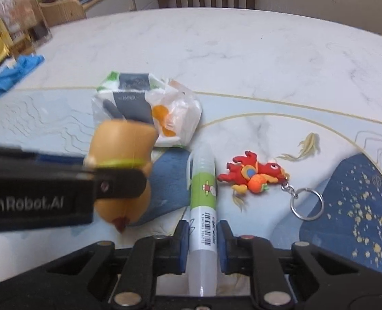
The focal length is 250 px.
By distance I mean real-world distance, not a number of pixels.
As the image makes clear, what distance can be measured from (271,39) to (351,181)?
0.27 metres

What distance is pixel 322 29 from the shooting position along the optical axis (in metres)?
0.38

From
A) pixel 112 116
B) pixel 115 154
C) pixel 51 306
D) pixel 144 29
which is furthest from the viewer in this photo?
pixel 144 29

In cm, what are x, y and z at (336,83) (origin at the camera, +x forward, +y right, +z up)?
(28.0, 18.6, 9.6)

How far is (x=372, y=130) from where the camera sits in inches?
8.85

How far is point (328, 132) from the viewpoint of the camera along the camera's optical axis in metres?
0.23

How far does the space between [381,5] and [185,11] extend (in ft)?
3.11

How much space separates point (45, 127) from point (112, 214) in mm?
226

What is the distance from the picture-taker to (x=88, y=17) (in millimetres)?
632

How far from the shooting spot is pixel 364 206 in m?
0.18

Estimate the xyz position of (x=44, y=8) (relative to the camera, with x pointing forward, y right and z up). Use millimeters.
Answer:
(588, -455, 455)

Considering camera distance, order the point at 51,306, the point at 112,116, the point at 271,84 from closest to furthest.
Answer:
the point at 51,306, the point at 112,116, the point at 271,84

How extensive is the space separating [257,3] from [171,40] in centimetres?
82.1

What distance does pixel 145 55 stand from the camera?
14.91 inches

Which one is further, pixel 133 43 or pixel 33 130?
pixel 133 43

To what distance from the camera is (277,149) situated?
0.749 feet

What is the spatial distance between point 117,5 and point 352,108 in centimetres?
81.2

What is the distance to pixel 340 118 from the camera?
24.2cm

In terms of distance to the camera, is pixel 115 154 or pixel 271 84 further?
pixel 271 84

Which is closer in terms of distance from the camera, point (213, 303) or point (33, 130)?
point (213, 303)

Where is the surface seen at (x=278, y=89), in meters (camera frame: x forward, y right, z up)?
(0.282, 0.103, 0.079)

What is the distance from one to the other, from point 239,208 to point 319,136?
11.5 centimetres

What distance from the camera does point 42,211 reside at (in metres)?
0.07
